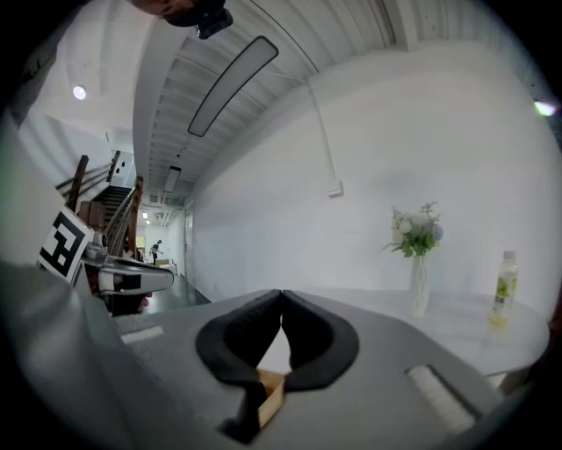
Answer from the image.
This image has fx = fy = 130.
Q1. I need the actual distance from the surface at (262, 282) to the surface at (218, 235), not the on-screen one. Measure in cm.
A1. Roughly 98.8 centimetres.

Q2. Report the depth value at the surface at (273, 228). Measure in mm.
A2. Roughly 1036 millimetres.

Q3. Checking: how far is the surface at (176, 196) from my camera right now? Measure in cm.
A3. Roughly 340.5 centimetres.

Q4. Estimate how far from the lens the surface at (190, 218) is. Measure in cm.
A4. Roughly 284.9 centimetres.

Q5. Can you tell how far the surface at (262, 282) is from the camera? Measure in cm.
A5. Roughly 109.0 centimetres.

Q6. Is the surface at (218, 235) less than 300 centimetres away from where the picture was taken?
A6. Yes.

